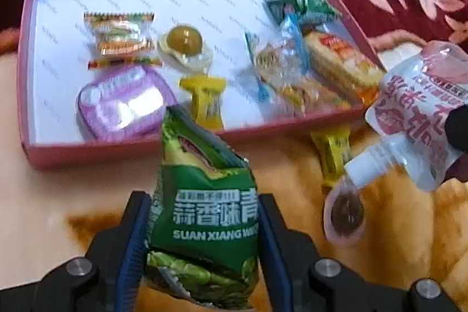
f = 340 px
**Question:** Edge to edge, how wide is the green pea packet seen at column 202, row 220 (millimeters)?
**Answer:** around 31 millimeters

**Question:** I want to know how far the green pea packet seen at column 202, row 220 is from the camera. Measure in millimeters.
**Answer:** around 91 millimeters

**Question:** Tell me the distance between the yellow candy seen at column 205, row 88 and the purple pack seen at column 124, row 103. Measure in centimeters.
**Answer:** around 5.4 centimeters

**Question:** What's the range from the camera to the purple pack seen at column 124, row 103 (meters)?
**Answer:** around 0.204 meters

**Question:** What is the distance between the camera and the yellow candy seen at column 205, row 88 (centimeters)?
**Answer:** around 22.3 centimeters

